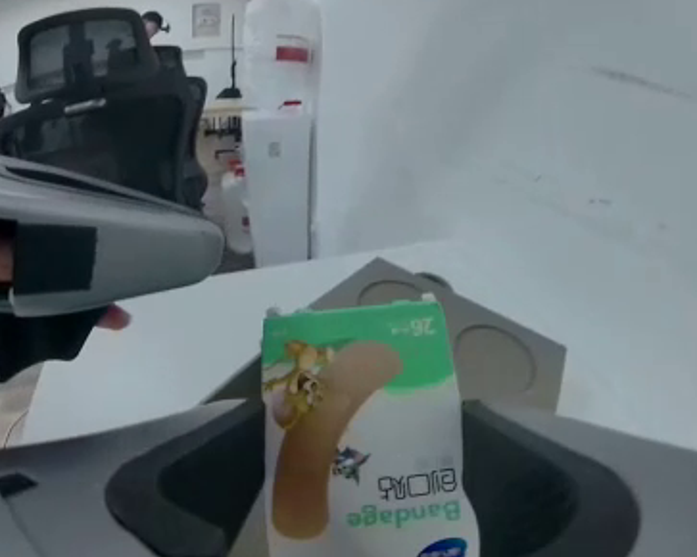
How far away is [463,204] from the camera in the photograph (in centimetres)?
44.3

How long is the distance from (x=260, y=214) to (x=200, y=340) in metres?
1.141

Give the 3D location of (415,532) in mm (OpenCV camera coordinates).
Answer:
(20, 81, 74)

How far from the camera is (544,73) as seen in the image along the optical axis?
0.260 metres

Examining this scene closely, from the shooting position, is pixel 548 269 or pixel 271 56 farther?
pixel 271 56

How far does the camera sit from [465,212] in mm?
441

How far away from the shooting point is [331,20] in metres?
0.808

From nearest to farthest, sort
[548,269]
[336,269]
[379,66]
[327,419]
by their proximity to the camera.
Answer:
[327,419], [548,269], [336,269], [379,66]

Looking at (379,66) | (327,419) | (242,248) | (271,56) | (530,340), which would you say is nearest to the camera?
(327,419)

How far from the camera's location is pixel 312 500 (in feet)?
0.271

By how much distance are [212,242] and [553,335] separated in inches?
15.35

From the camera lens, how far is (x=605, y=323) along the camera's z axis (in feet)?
0.836

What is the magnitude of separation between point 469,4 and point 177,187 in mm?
902

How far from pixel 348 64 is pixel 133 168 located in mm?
685

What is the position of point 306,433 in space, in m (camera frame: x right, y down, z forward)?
(-0.014, 0.052, 0.092)

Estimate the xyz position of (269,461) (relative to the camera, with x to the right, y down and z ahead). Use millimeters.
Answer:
(-27, 62, 89)

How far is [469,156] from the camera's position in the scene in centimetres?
40.9

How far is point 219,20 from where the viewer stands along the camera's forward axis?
3.849m

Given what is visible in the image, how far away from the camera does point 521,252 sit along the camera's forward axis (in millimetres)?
353

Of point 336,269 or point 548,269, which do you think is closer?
point 548,269

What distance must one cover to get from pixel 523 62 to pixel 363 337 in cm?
40.6

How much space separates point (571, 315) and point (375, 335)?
1.059 ft

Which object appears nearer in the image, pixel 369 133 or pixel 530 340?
pixel 530 340
